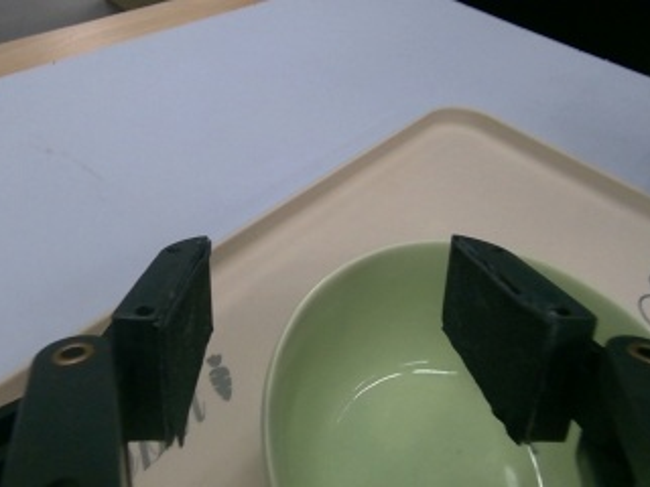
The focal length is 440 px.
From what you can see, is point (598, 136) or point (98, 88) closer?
point (98, 88)

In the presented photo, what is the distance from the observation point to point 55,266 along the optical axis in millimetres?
197

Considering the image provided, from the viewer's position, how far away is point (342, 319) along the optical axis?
0.499ft

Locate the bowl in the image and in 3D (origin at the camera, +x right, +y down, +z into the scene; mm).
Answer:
[380, 396], at (22, 62, 181)

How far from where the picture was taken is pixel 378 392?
0.183 metres

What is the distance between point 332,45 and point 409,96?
3.62 inches

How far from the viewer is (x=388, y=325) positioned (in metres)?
0.169

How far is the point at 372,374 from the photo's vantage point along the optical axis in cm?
18.5

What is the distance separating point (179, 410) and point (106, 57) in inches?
13.17

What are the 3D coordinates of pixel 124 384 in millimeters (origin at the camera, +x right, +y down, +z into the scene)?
(-33, 23, 69)

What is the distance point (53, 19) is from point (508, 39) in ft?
5.453

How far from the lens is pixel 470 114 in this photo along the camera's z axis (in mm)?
318

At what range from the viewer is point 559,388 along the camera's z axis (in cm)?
7.5

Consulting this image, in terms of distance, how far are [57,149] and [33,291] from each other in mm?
104

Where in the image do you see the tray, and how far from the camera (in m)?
(464, 193), 0.274 m

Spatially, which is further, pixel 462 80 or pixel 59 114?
pixel 462 80

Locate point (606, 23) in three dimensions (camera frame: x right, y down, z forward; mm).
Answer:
(379, -299, 634)

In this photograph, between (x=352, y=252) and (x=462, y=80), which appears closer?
(x=352, y=252)

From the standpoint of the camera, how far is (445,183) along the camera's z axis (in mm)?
279
